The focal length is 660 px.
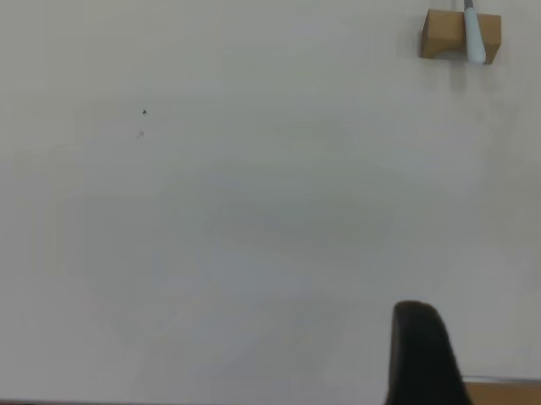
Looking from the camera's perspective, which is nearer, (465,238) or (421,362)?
(421,362)

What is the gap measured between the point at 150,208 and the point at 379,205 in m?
0.18

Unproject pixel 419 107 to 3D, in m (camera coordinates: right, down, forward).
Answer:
(0.126, -0.081, 0.559)

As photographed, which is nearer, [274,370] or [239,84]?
[274,370]

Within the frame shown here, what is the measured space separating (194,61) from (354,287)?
24.8 centimetres

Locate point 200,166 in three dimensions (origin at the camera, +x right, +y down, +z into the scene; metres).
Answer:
(-0.057, -0.029, 0.546)

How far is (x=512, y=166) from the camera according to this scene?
0.53 metres

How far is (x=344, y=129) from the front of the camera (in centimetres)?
55.4

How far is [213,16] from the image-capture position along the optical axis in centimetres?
60.8

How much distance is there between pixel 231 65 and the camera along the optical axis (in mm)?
585

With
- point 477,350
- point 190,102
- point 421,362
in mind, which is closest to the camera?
point 421,362

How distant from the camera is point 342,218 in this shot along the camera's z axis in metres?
0.52

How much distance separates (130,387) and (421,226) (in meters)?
0.25

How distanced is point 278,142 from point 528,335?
245 mm

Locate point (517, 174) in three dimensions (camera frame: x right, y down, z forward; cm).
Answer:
(20.0, -2.3, 53.0)

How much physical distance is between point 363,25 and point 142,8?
202 mm

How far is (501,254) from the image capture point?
1.651 feet

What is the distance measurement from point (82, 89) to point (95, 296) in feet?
0.62

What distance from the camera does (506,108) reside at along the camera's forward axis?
1.822ft

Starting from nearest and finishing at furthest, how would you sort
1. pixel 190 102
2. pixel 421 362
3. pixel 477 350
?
1. pixel 421 362
2. pixel 477 350
3. pixel 190 102

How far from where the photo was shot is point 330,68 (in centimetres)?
58.0

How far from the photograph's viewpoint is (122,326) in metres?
0.49
